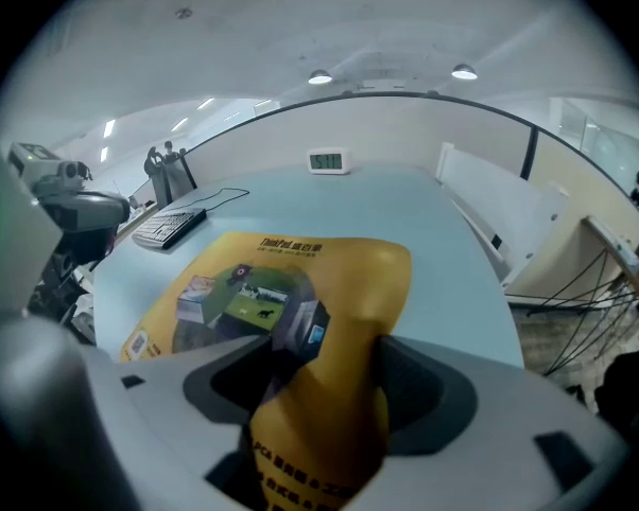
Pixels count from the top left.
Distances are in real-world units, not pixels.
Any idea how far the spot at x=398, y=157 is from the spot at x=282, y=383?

Around 689 mm, point to point.

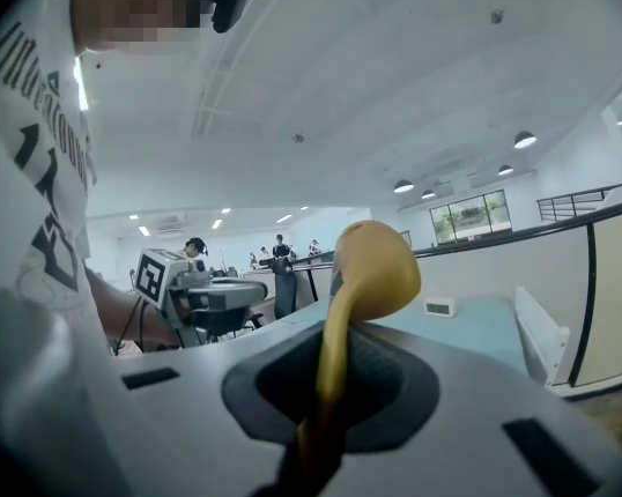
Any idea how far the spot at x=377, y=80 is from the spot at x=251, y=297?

Around 3496 mm, point to point.

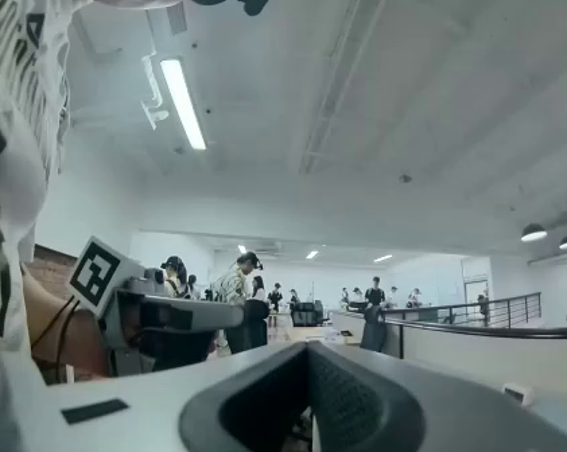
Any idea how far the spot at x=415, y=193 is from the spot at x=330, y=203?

Around 1895 mm, point to point.

